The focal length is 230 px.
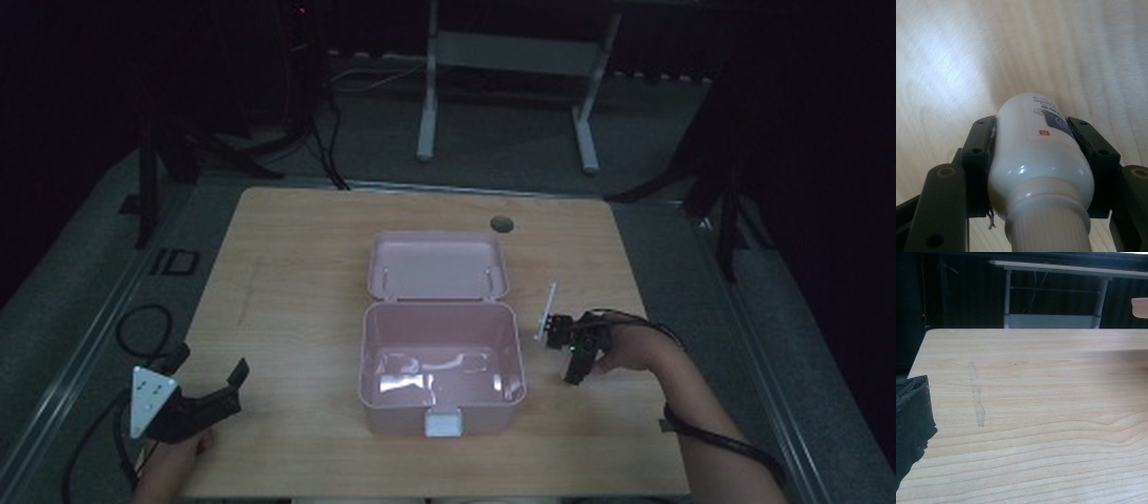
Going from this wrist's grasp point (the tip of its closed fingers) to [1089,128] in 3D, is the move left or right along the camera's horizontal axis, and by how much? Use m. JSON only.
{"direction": "right", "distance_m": 0.025}

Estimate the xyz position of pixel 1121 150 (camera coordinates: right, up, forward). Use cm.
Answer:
(5.8, -1.4, 13.8)

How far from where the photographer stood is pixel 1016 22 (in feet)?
0.349

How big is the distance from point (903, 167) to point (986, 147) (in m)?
0.084

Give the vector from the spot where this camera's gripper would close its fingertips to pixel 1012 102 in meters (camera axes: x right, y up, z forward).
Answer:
(-0.006, 0.018, 0.002)

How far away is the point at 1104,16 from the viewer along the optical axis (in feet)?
0.352

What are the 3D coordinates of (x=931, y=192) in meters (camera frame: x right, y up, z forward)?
(-0.025, -0.018, 0.061)

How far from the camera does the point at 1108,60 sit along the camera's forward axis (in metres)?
0.115

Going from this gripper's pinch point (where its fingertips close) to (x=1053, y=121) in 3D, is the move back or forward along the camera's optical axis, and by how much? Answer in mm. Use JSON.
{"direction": "back", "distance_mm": 29}

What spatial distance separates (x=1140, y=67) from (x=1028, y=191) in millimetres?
92

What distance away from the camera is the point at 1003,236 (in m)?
0.163

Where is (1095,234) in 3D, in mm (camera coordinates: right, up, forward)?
(51, -77, 165)

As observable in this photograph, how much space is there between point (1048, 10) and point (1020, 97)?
0.137 feet

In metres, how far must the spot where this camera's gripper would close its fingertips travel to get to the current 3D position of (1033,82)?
0.030

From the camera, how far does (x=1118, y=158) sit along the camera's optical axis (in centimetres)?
7.6

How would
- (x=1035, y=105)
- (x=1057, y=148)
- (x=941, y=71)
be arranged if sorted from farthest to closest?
(x=941, y=71)
(x=1035, y=105)
(x=1057, y=148)

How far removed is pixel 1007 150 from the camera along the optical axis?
72mm

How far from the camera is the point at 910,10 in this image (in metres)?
0.102

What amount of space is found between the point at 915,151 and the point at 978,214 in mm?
73

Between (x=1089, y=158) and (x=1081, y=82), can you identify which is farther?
(x=1081, y=82)

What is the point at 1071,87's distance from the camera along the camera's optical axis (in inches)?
4.74

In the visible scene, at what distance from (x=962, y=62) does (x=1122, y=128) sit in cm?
9.4

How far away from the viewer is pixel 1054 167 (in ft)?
0.220

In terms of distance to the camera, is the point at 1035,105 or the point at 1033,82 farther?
the point at 1033,82

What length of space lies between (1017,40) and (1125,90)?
0.203 feet

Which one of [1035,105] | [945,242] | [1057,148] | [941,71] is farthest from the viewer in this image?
[941,71]

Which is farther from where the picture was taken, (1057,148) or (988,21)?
(988,21)
